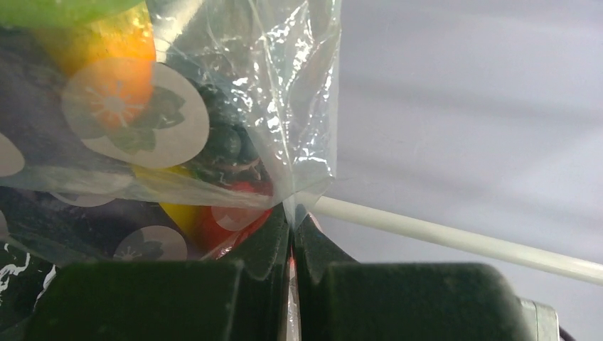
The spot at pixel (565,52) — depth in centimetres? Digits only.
51.3
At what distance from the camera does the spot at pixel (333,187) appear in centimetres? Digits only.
61.2
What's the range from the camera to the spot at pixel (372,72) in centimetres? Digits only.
57.8
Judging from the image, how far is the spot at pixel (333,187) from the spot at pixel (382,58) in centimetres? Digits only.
26.0
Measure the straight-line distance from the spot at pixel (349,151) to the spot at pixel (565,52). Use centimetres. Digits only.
39.7
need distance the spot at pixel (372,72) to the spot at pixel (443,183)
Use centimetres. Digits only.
24.6
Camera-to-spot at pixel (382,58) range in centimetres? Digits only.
57.3
